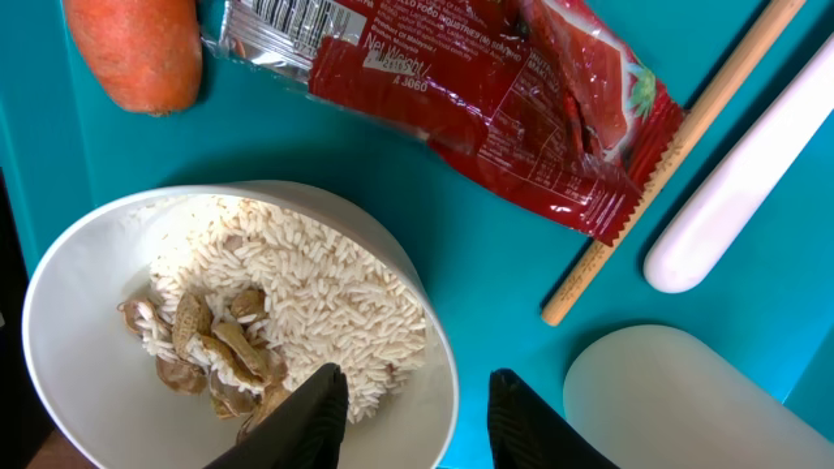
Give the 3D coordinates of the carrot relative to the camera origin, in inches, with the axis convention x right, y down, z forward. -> (-2.7, -1.9, 3.9)
